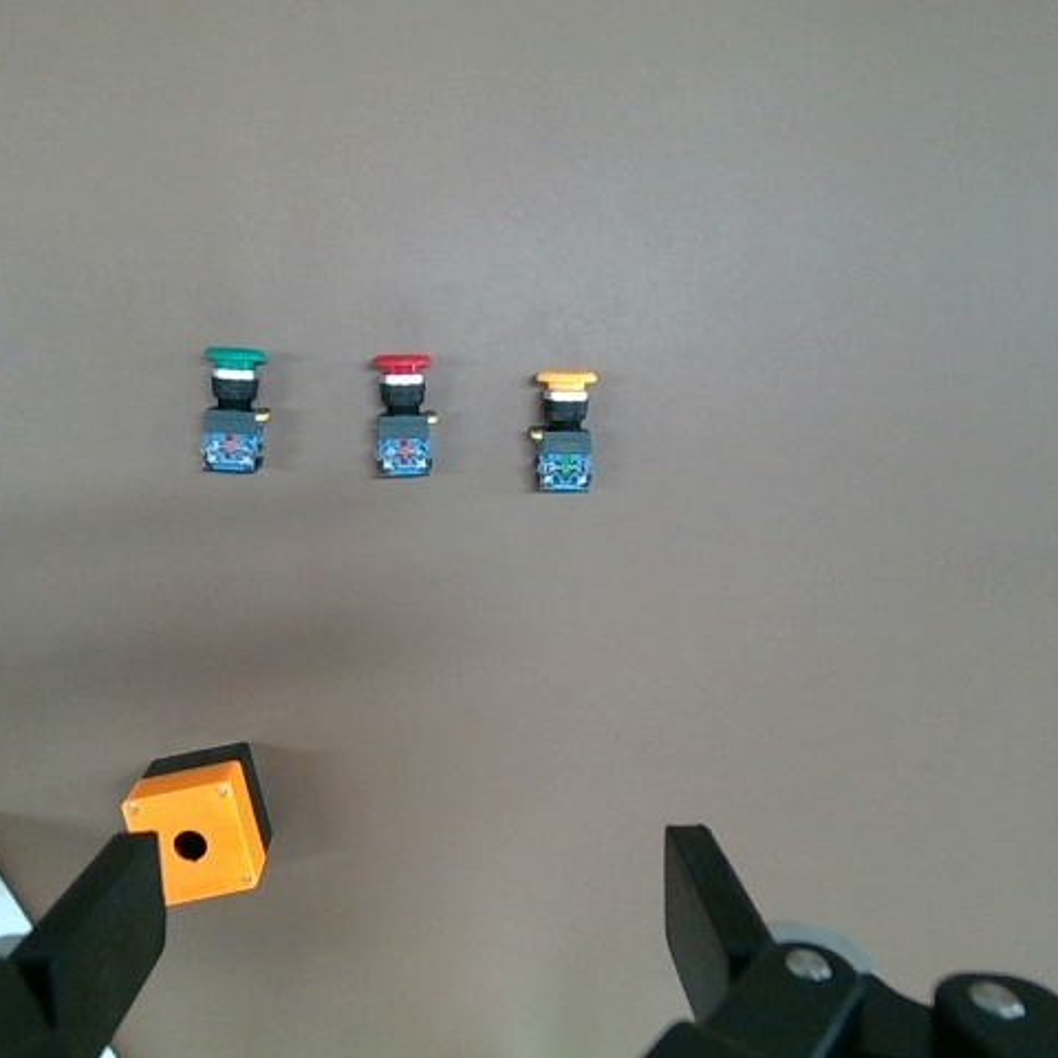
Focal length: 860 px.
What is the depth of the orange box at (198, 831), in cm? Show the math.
True size: about 9.7 cm
Edges: (181, 754), (213, 896)
Size in pixels = sqrt((213 - 181)^2 + (896 - 754)^2) = 146 px
Depth = focal length * true size / size in pixels = 860 * 9.7 / 146 = 57.1 cm
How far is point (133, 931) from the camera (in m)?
0.137
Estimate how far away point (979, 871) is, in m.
0.653
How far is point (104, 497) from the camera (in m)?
0.568
